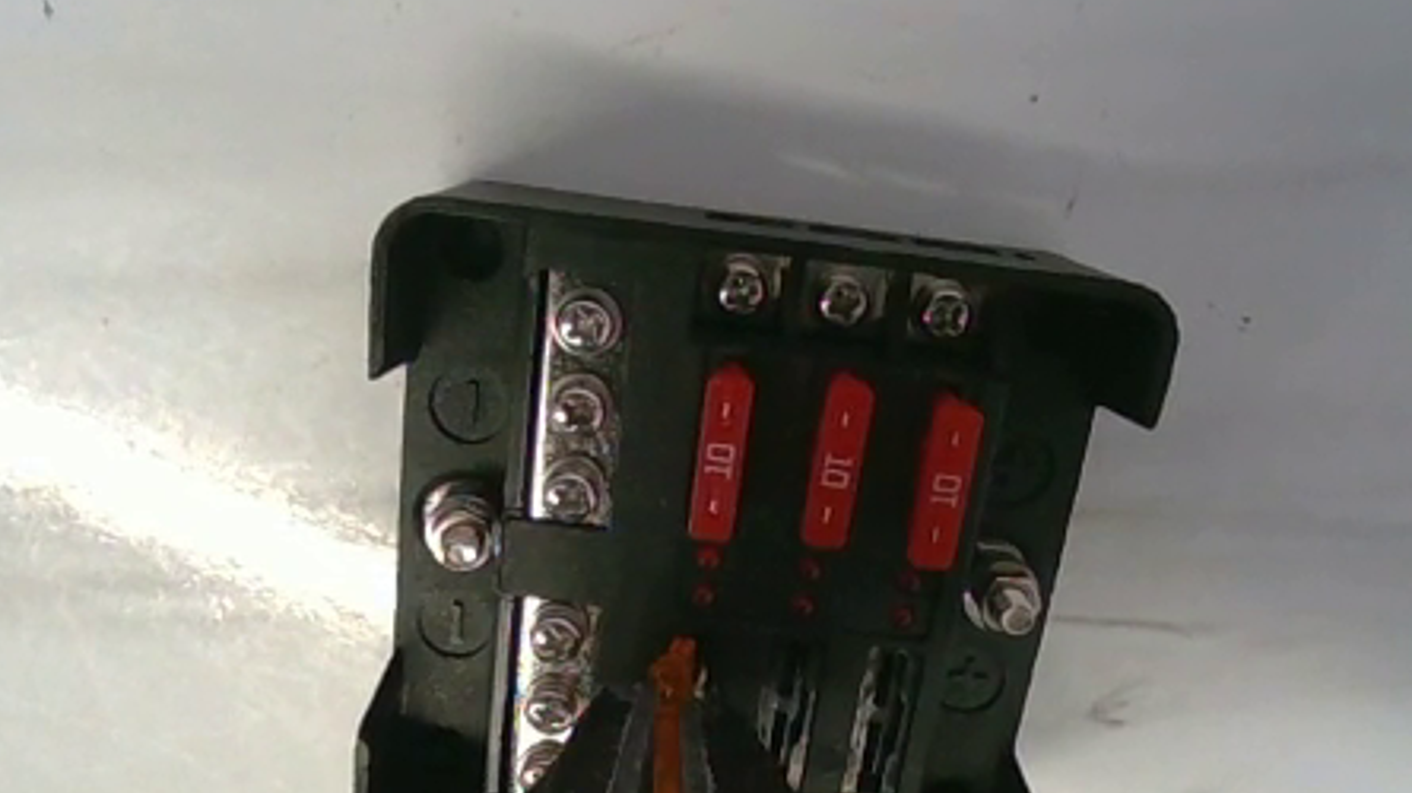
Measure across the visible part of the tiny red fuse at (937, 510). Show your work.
Real size ≈ 2.1 cm
Endpoints: (925, 570), (961, 400)
Size in the image = sqrt((961 - 925)^2 + (570 - 400)^2) = 174 px
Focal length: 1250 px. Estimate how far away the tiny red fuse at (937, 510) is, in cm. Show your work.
Depth = focal length * real size / size in the image = 1250 * 2.1 / 174 = 15.1 cm
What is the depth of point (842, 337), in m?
0.147
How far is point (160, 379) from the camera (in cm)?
17.0
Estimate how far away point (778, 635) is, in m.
0.155
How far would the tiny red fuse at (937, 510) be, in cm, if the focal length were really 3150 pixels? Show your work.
Depth = focal length * real size / size in the image = 3150 * 2.1 / 174 = 38.0 cm
